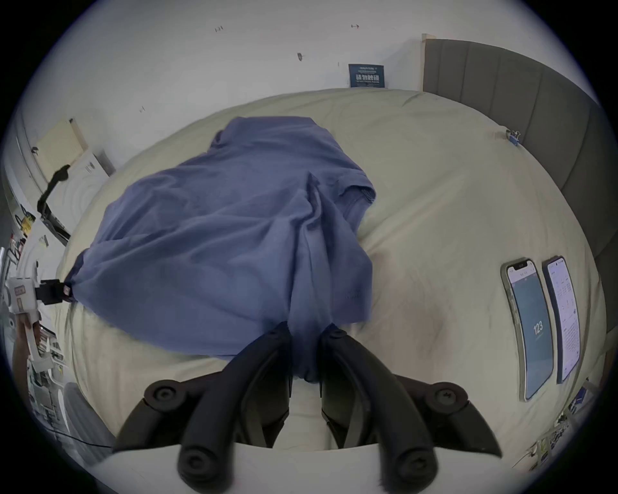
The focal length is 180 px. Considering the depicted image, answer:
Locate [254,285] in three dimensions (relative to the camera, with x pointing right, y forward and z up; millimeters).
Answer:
(-41, 132, -29)

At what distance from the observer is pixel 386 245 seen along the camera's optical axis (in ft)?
0.462

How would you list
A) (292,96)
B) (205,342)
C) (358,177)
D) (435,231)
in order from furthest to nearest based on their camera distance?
(292,96) > (358,177) > (435,231) > (205,342)

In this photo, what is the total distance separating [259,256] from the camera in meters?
0.139

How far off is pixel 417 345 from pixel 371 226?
0.102 metres

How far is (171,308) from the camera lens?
12.8 cm

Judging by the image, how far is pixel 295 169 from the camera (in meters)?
0.202

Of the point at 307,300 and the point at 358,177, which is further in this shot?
the point at 358,177

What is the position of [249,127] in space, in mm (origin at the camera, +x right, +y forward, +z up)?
(-102, 260, 205)

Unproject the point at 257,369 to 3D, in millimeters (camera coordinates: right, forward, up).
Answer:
(-21, 61, -49)

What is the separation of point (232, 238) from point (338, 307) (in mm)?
106

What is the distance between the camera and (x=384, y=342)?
0.341 feet

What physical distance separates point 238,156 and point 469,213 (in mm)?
316

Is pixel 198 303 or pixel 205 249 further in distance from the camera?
pixel 205 249

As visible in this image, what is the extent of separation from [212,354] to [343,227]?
0.470 ft

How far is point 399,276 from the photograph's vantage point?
0.126 m

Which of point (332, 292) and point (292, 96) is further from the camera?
point (292, 96)

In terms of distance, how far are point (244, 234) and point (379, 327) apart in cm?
13.1

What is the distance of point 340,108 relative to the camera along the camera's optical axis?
340 mm

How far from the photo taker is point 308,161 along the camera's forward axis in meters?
0.209

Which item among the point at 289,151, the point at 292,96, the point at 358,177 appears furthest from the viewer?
the point at 292,96

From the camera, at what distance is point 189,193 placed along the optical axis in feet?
0.716

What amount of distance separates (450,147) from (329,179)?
0.714 ft
